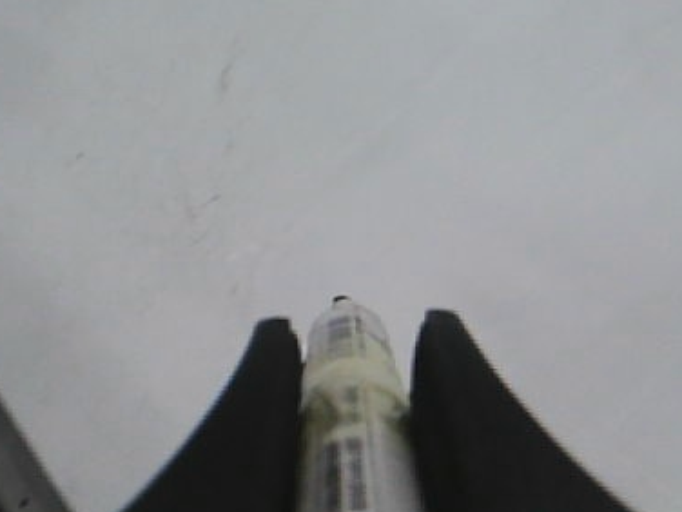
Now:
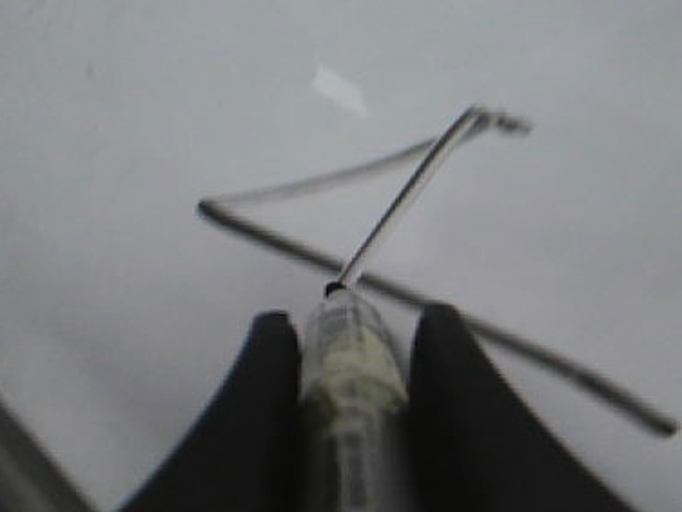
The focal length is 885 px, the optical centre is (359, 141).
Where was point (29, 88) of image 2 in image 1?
[183, 296]
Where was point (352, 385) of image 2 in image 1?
moved
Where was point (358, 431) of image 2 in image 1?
moved
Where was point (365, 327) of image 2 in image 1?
moved
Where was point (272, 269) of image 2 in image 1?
hidden
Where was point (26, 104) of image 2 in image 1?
[178, 308]
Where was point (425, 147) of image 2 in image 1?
hidden
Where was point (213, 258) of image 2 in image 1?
hidden
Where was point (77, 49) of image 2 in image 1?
[227, 273]
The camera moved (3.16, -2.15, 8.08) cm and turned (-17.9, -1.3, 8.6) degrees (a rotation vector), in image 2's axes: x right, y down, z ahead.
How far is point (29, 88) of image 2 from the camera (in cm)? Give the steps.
In image 1: (183, 296)
Lens distortion: small
Corrected for the turn = (183, 296) rotated by (17.9, 1.3, -8.6) degrees = (210, 41)
Parallax in x = 210 − 29 = 181 px
Pixels from centre = 210 − 359 = -149 px
Depth = (focal length × move right − pixels from centre × move ahead) ÷ parallax = (885 × 3.16 − (-149) × 8.08) ÷ 181 = (2796.6 − (-1203.92)) ÷ 181 = 4000.52 ÷ 181 = 22.1 cm
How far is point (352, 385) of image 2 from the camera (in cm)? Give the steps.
In image 1: it moved, so can't triangulate
Estimated depth ≈ 9.5 cm
